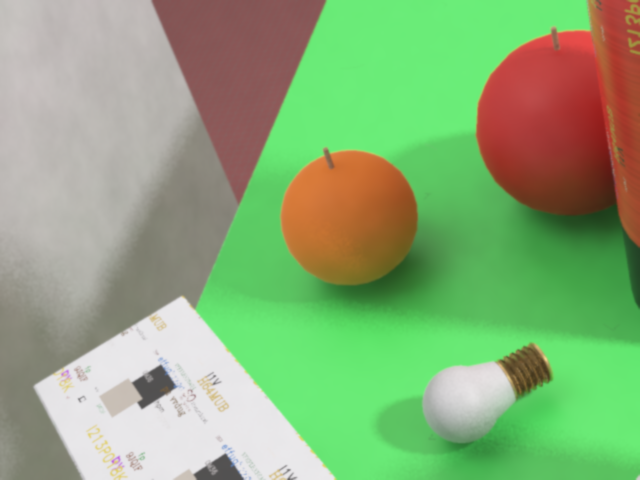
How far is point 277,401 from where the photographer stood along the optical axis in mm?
451

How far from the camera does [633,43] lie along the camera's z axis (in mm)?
336

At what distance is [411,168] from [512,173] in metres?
0.10

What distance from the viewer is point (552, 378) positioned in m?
0.40

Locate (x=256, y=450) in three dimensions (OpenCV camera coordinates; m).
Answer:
(-0.019, 0.063, 0.321)

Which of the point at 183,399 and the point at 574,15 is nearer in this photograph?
the point at 183,399

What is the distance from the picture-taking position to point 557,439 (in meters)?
0.39

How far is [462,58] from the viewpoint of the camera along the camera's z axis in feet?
2.03

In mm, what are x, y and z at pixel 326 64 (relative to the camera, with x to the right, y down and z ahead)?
(4, -107, 661)

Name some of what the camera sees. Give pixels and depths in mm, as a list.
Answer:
- bulb (482, 393): 390 mm

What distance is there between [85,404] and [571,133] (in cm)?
21.9

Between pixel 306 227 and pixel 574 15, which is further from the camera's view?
pixel 574 15

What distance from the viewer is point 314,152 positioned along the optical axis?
0.59 m

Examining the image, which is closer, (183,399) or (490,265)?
(183,399)

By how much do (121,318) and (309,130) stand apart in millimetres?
367

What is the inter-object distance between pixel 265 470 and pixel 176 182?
729 millimetres

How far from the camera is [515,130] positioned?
0.45 m

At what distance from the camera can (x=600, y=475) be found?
1.236 feet
